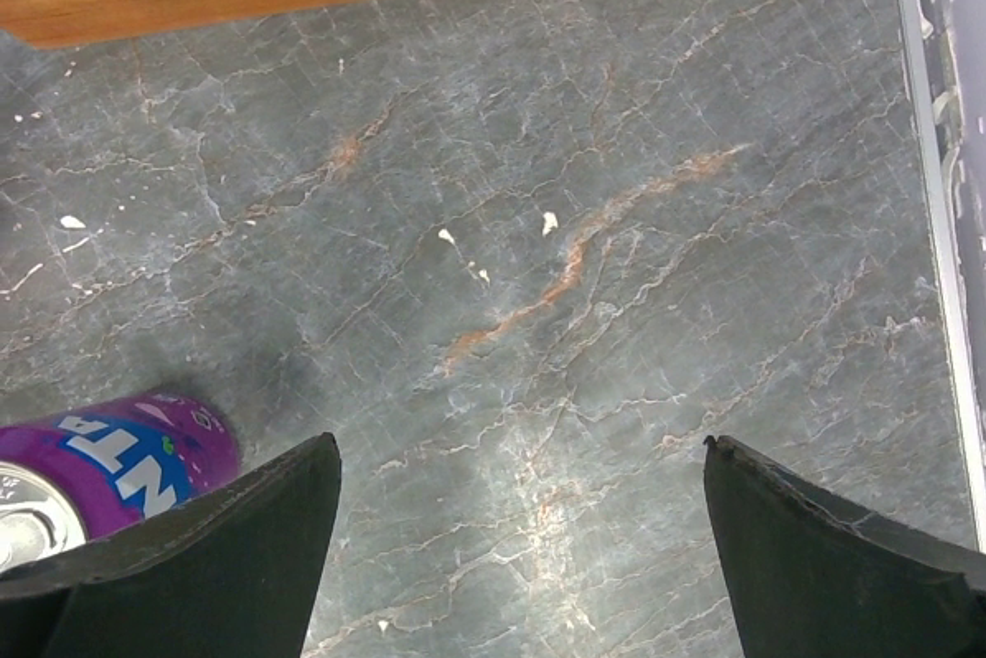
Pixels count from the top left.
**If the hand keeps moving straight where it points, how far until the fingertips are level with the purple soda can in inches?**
0.7

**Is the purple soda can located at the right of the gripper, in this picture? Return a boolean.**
false

